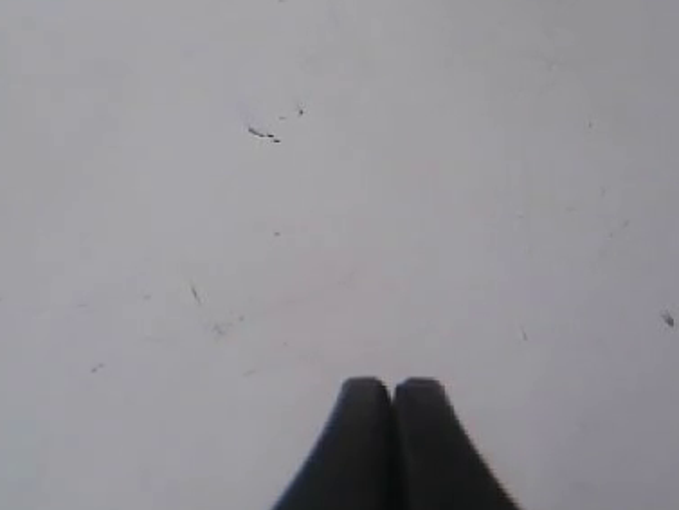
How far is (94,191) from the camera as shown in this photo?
1.004 feet

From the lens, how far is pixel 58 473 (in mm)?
241

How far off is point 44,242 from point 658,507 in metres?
0.200

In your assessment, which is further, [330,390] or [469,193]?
[469,193]

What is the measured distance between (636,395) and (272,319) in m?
0.104

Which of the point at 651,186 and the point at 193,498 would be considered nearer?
the point at 193,498

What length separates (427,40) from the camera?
339mm

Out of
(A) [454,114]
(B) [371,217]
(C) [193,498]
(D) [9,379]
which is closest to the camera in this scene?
(C) [193,498]

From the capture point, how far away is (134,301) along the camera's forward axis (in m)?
0.274

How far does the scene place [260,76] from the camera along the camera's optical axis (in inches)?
13.20

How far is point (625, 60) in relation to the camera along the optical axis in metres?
0.320

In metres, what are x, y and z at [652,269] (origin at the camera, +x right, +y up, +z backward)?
(0.093, -0.004, -0.261)

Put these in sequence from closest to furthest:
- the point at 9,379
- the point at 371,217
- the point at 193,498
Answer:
the point at 193,498, the point at 9,379, the point at 371,217

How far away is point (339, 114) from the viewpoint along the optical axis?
318mm

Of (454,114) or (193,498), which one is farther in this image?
(454,114)

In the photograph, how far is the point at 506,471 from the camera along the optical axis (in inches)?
8.93

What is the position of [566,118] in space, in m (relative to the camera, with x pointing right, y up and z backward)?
(0.079, 0.048, -0.305)

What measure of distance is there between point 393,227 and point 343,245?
0.017 meters

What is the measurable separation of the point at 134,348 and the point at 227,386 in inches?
1.26

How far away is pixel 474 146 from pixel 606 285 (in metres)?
0.070

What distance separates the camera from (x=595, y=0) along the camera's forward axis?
13.50 inches

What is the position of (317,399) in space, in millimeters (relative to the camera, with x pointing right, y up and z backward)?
(-6, -39, -246)
